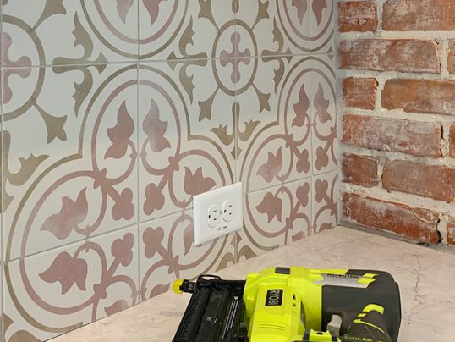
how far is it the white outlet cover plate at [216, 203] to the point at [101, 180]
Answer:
20.1 centimeters
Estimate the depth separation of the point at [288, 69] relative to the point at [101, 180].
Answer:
25.2 centimeters
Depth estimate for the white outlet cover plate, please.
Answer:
116.0 centimeters
